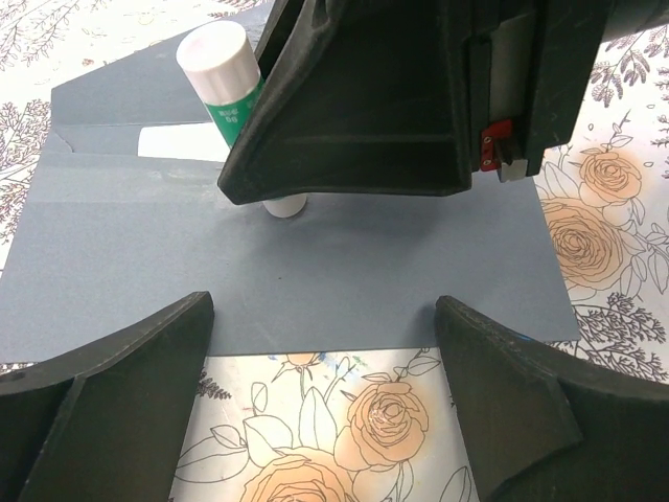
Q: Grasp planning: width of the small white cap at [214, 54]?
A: 1.9cm
